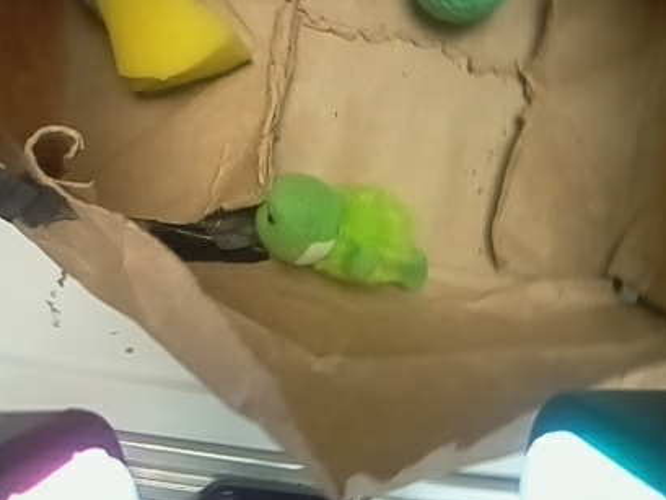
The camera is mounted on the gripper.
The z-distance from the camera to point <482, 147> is 24 centimeters.
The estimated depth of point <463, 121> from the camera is 23 centimeters.
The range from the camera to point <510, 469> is 24 centimeters.
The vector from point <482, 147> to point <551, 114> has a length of 3 centimeters.
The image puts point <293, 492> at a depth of 23 centimeters.
